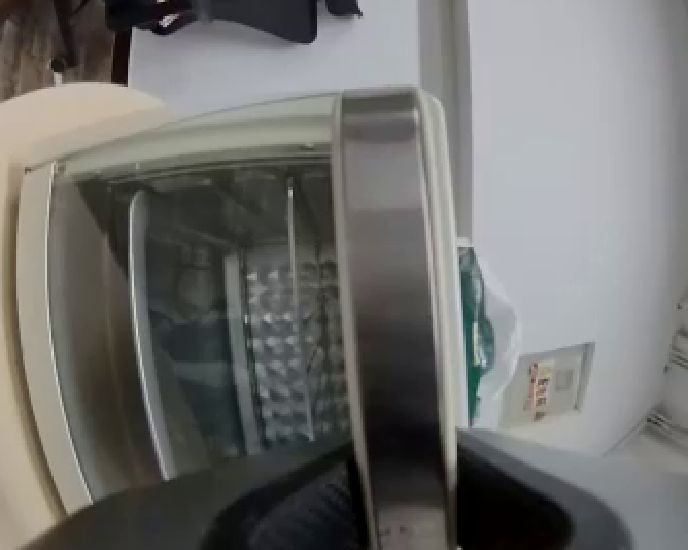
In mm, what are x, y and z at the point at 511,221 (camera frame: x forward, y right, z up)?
(1098, 653, 218)

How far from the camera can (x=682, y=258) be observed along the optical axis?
117.8 centimetres

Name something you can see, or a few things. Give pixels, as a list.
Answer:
- metal door handle [394,375]

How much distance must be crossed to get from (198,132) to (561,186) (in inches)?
53.88

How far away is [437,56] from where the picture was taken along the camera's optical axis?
1.07 meters

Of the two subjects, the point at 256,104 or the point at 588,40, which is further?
the point at 588,40

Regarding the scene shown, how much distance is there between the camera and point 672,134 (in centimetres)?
102.0

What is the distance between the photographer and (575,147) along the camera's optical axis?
1037 millimetres

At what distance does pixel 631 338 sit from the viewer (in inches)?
49.63

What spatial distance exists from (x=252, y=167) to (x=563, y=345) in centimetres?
157.6

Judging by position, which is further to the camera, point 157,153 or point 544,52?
point 544,52

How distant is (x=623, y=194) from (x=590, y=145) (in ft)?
1.03

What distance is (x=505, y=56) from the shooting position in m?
0.96

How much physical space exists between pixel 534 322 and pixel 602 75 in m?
1.20

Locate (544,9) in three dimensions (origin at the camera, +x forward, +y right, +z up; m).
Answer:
(0.904, 0.792, 1.148)

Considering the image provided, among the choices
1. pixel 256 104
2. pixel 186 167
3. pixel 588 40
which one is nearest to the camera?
pixel 256 104

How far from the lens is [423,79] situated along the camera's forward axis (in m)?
1.09

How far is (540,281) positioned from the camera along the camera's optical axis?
45.60 inches
